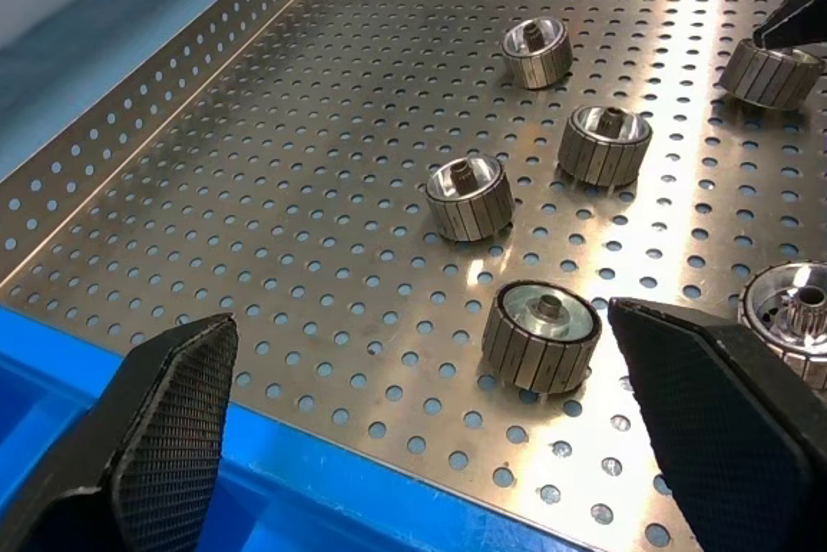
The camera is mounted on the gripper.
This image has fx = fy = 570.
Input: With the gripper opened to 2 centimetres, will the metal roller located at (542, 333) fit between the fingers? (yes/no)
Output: no
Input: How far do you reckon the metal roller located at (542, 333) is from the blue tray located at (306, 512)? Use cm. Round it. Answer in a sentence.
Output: The actual distance between the metal roller located at (542, 333) and the blue tray located at (306, 512) is close to 10 centimetres.
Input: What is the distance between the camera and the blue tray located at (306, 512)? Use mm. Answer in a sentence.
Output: The z-distance from the camera to the blue tray located at (306, 512) is 138 millimetres.
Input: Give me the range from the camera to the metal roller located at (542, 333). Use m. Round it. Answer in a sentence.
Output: The depth of the metal roller located at (542, 333) is 0.19 metres.
